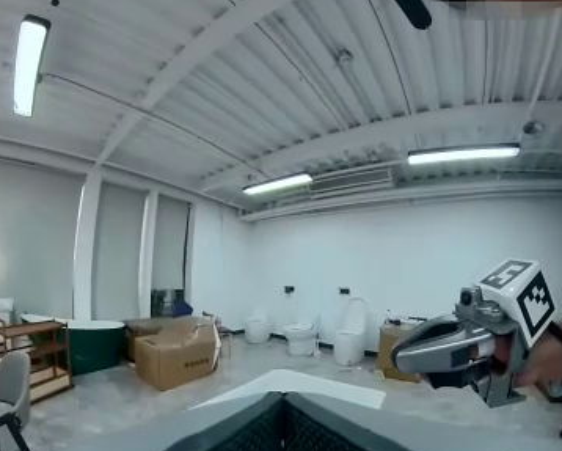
Which is farther away in this picture, the surface at (x=262, y=340) or the surface at (x=247, y=148)?

the surface at (x=262, y=340)

Which object, the surface at (x=93, y=357) or the surface at (x=90, y=260), has more distance to the camera?

the surface at (x=90, y=260)

Along the viewing direction, how far away is the surface at (x=186, y=308)?

12 feet

The surface at (x=247, y=148) is how far from the surface at (x=90, y=260)?

9 feet

